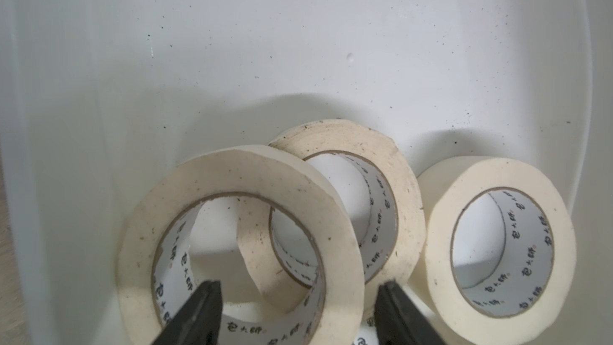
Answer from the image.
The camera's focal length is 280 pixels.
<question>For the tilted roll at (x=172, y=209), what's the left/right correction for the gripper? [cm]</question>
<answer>Left by 5.8cm</answer>
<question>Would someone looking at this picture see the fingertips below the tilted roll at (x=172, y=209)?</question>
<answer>Yes</answer>
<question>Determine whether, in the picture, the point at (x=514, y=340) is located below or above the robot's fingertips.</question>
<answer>Below</answer>
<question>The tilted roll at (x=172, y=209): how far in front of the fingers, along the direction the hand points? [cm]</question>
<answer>3.6cm</answer>
